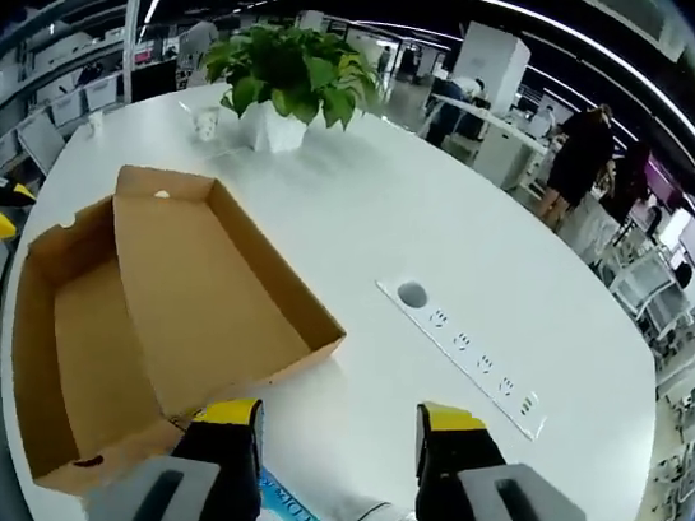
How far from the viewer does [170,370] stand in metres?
0.14

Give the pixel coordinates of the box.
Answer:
(80, 357)

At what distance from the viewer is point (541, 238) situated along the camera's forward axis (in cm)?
56.3

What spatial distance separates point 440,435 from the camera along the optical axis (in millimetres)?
75

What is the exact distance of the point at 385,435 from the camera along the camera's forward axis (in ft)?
0.68

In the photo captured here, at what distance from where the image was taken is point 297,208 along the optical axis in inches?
16.45

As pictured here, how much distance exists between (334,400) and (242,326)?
108 millimetres

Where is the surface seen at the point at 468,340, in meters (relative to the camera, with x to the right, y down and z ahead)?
(0.152, 0.098, 0.301)

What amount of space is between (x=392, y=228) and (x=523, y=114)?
209.95 inches

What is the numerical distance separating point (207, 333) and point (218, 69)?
0.51m

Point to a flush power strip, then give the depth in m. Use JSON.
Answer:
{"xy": [469, 357], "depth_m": 0.284}

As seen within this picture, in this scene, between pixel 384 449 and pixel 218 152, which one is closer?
pixel 384 449

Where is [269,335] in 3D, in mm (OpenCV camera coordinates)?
(-71, 68, 233)

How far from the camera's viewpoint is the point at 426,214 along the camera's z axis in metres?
0.48

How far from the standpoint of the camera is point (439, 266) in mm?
387

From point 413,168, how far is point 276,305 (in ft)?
1.70

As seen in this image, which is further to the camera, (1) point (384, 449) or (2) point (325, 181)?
(2) point (325, 181)

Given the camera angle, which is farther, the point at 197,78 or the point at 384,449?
the point at 197,78

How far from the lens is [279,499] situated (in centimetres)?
12.8
